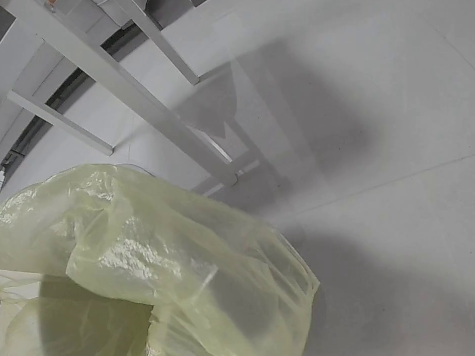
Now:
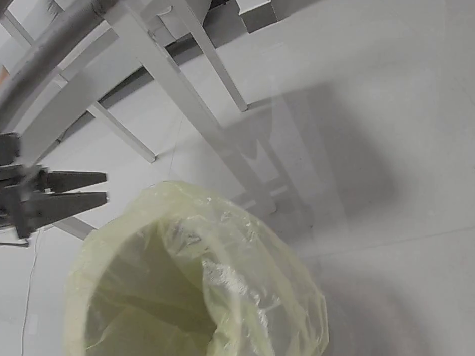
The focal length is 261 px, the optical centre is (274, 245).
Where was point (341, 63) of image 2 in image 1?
[293, 17]
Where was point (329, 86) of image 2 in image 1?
[283, 41]
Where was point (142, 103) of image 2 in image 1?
[96, 98]
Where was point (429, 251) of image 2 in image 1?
[415, 191]
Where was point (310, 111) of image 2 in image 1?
[266, 69]
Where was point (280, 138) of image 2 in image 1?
[238, 102]
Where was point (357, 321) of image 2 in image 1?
[347, 281]
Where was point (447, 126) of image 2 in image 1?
[414, 61]
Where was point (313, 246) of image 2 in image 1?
[286, 207]
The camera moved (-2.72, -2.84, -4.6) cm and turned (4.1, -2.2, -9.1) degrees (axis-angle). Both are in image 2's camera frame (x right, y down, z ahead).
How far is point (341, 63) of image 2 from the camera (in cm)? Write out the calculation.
Same point in image 1: (293, 17)
Lens distortion: too large to triangulate
Depth by eye ~ 63.7 cm
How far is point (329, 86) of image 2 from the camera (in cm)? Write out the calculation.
Same point in image 1: (283, 41)
Lens distortion: too large to triangulate
Depth by eye ~ 61.3 cm
